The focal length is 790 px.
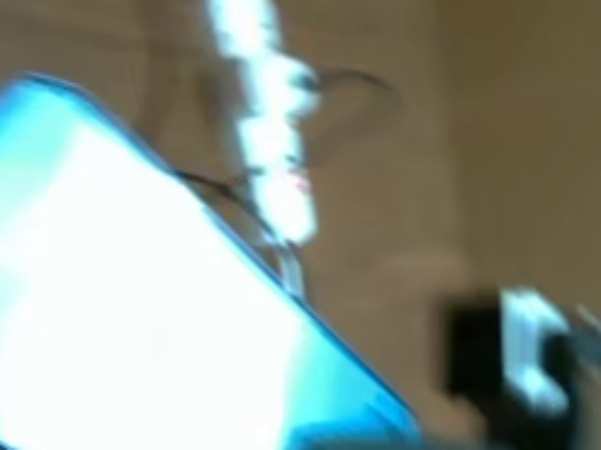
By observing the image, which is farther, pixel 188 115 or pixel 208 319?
pixel 188 115

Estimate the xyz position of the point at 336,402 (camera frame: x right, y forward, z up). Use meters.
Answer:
(0.011, 0.236, -0.053)

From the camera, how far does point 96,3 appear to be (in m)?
0.55

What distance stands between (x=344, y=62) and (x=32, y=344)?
2.163ft

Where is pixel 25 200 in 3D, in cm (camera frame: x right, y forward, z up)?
(-6.4, 19.1, 0.6)

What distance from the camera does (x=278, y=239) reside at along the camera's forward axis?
650 mm

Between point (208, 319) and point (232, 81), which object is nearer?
point (208, 319)

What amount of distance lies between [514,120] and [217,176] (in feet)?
1.58

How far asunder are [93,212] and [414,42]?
2.643 ft

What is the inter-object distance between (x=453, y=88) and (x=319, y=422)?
2.720 ft

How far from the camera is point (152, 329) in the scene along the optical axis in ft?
0.67

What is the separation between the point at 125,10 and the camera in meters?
0.57

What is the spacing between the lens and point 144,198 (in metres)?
0.21

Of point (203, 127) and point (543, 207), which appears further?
point (543, 207)

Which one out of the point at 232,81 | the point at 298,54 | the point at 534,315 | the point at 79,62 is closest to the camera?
the point at 534,315

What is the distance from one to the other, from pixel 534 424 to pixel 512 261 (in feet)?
2.45

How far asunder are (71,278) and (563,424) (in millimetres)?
174

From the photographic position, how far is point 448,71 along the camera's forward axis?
1.00m

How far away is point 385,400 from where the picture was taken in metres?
0.25

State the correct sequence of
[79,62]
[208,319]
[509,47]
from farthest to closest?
1. [509,47]
2. [79,62]
3. [208,319]

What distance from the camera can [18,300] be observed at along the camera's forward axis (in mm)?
187

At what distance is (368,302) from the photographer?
79.9cm

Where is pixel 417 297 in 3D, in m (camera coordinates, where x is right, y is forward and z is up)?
(0.133, 0.887, -0.083)
